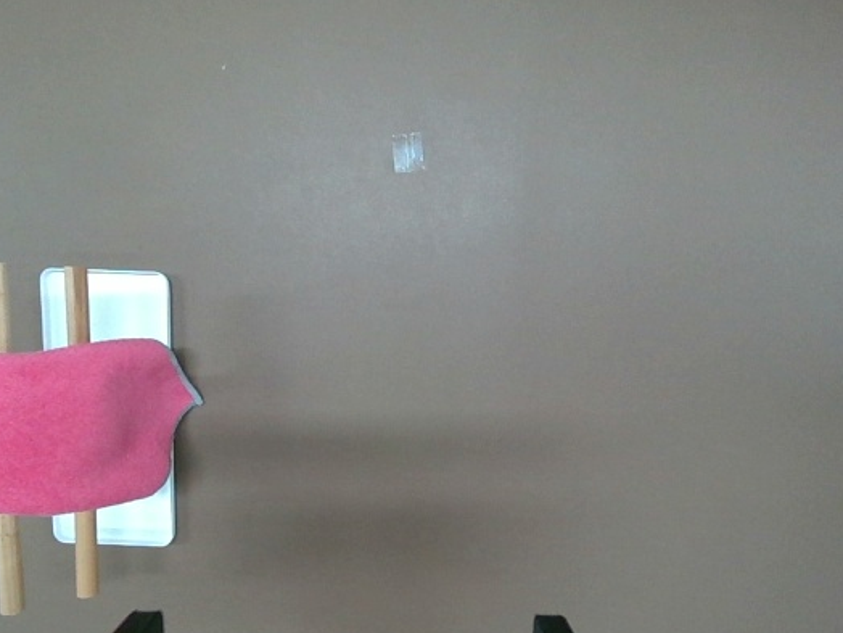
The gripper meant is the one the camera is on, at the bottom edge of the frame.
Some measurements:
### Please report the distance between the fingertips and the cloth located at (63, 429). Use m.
0.327 meters

